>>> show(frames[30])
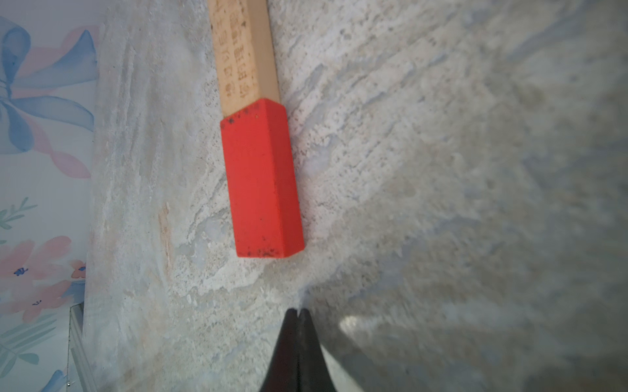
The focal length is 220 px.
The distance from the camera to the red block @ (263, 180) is 0.090 metres.
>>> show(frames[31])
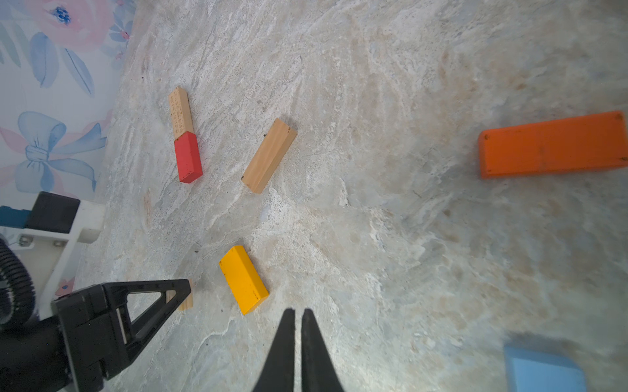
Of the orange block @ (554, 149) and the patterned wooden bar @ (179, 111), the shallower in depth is the orange block.
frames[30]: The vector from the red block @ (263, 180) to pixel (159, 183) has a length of 0.125 metres.
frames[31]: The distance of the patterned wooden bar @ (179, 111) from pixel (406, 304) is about 0.350 metres.
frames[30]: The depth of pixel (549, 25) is 0.054 metres.
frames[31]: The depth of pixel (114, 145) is 0.426 metres.
